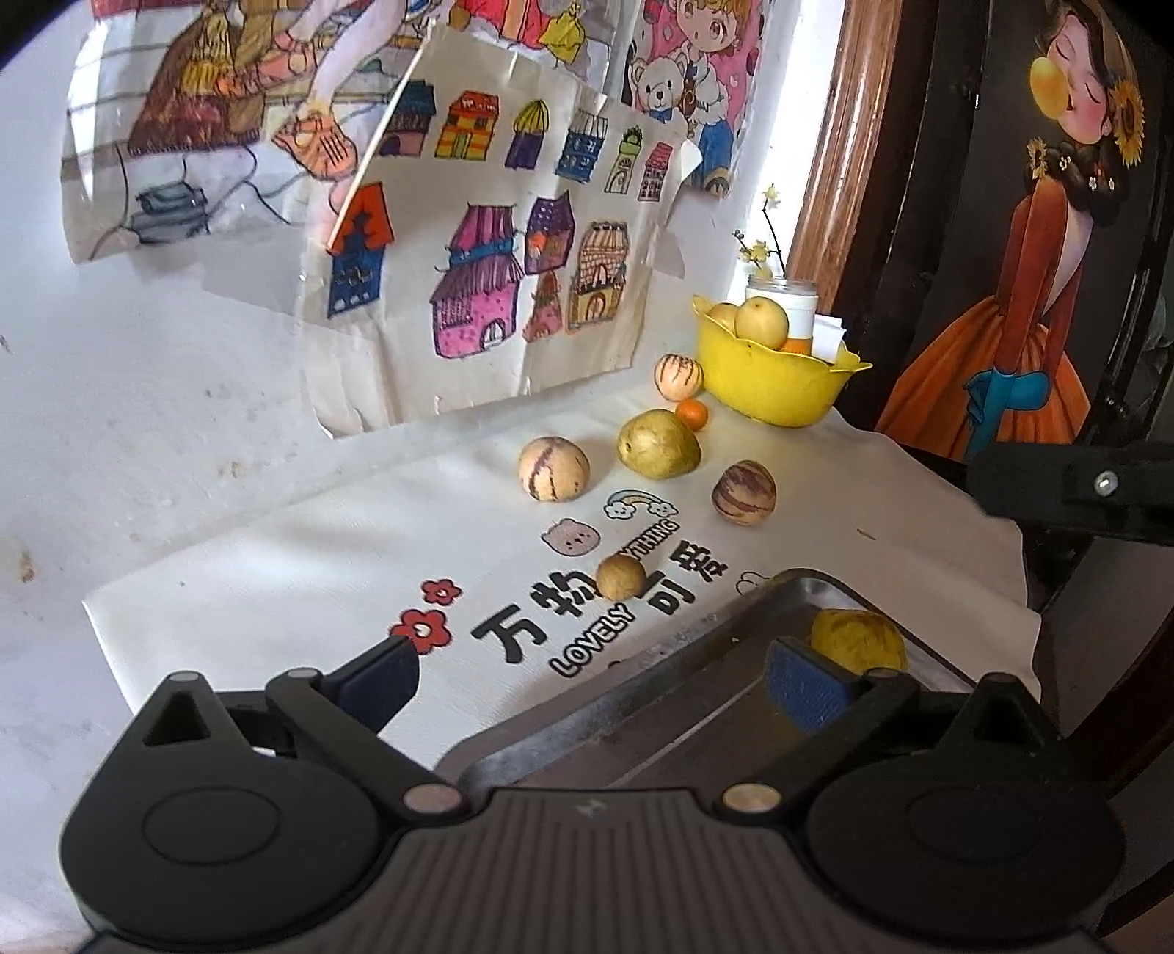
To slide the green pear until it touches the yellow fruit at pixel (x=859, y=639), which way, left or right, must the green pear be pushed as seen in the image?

right

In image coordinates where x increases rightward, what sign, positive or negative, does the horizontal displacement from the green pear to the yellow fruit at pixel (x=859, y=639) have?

positive

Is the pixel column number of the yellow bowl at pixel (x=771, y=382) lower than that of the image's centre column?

no

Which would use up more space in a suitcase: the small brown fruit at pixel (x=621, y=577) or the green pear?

the green pear

